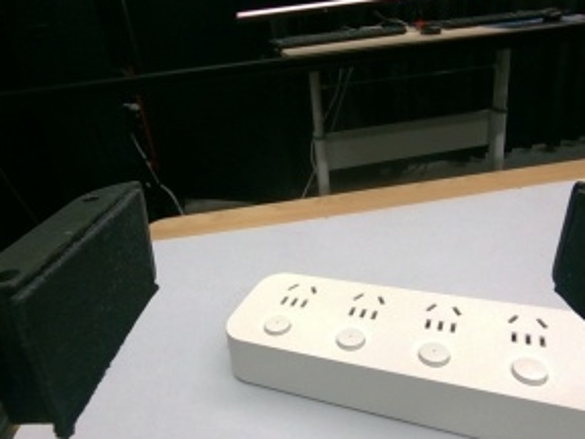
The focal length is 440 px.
Depth estimate for the spot at pixel (366, 366), please. Answer in millimetres. Spell it out.

Two hundred ten millimetres.

How far is the spot at pixel (96, 139) beyond the spot at pixel (96, 429) as seen from the camera? Answer in millimetres. Spell it out.

One thousand one hundred twenty-five millimetres.

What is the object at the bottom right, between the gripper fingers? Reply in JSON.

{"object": "power strip"}

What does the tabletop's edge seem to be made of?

Light-coloured wood

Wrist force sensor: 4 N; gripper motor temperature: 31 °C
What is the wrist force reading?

The wrist force sensor reads 4 N.

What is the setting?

It is a dim room with a light-topped table in front and a desk in the background.

How far is the power strip @ (439, 366) from where the picture was taken? Answer in millimetres. Spell it out.

Two hundred three millimetres.

How much farther into the scene does the spot at pixel (569, 61) lie than the spot at pixel (224, 411)? Answer in millimetres. Spell it out.

Two thousand one hundred sixty-eight millimetres.

